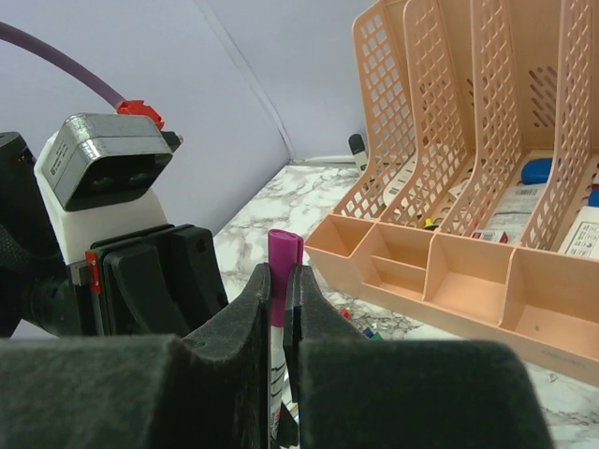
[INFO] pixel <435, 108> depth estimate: 51.2 centimeters.
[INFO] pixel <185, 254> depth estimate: 19.2 centimeters.
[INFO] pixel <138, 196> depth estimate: 19.1 centimeters.
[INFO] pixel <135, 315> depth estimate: 16.3 centimeters.
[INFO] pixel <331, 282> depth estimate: 51.6 centimeters.
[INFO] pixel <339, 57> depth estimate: 64.2 centimeters.
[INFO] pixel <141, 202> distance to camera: 19.5 centimeters.
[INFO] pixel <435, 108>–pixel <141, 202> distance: 44.4 centimeters.
